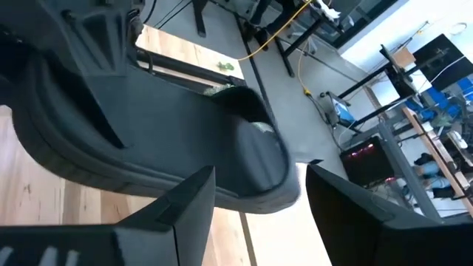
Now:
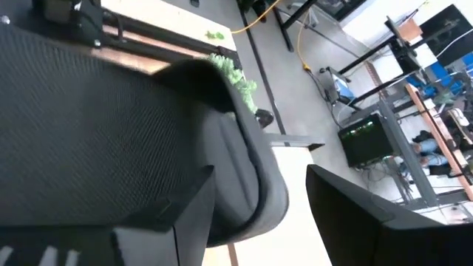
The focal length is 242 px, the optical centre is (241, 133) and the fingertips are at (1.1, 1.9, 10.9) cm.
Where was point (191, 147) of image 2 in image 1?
[232, 148]
